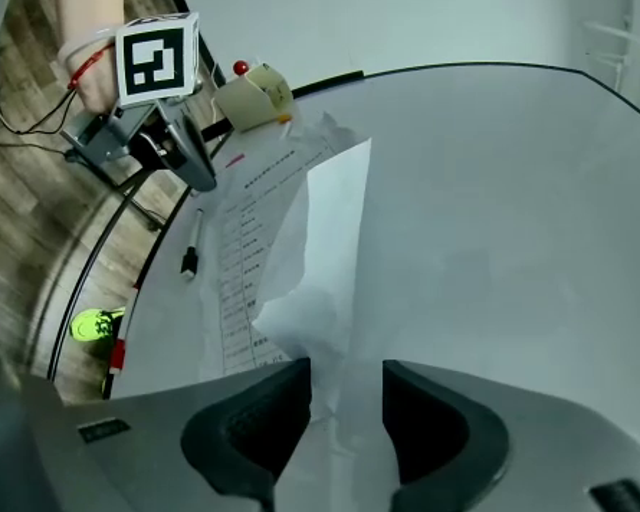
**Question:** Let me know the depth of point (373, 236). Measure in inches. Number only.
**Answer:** 6.2

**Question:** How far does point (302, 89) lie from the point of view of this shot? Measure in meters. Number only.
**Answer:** 0.449

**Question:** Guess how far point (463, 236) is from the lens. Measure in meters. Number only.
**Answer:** 0.131

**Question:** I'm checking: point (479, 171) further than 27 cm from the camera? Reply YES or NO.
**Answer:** NO

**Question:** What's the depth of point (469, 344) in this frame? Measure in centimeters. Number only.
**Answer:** 9.9

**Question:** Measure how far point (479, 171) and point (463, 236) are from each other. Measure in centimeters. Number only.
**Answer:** 7.8

